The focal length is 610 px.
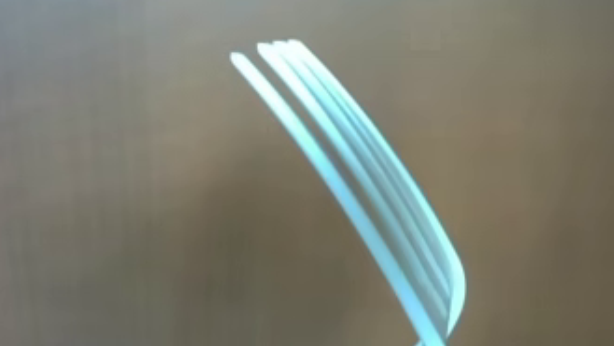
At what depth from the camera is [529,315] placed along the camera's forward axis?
0.168 metres

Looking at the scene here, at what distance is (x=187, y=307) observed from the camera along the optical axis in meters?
0.160

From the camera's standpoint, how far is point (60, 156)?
0.497ft

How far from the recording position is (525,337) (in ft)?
0.557

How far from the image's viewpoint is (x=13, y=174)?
0.152m

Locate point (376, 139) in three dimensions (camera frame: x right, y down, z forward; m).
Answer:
(0.018, -0.009, 0.156)

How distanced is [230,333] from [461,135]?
80 mm

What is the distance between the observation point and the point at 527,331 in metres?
0.169

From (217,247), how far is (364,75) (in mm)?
57

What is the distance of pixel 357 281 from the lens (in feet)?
0.534

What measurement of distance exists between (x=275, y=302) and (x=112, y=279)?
40 millimetres

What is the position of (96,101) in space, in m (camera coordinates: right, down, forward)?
(-0.048, -0.016, 0.150)

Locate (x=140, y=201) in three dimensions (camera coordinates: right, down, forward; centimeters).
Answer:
(-3.9, 0.7, 15.5)

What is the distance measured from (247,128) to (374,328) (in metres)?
0.064

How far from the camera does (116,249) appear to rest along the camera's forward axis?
6.15 inches

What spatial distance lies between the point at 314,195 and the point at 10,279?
0.075 metres

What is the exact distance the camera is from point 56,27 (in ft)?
0.481

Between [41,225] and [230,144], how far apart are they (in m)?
0.048
